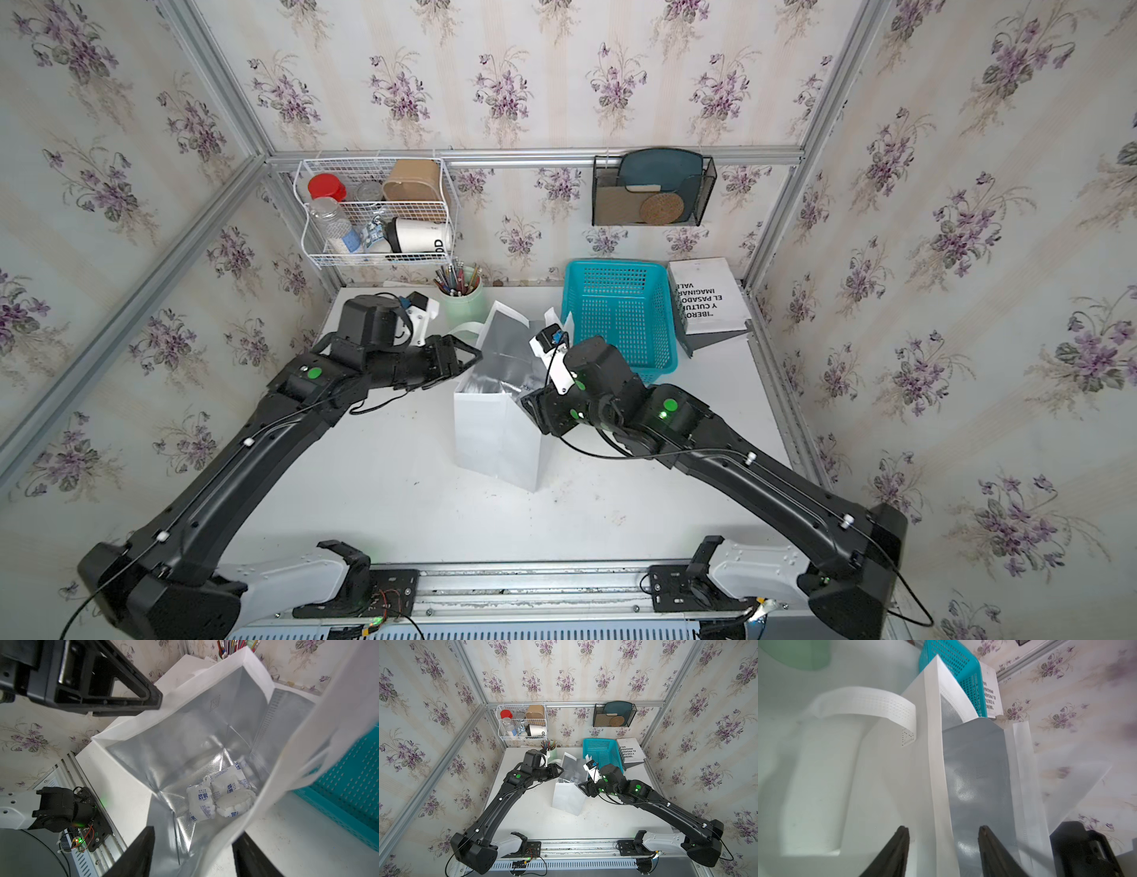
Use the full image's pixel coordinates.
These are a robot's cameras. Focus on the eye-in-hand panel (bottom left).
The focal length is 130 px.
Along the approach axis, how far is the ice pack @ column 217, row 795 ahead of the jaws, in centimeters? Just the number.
20.5
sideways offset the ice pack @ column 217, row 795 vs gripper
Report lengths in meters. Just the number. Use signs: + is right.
0.066
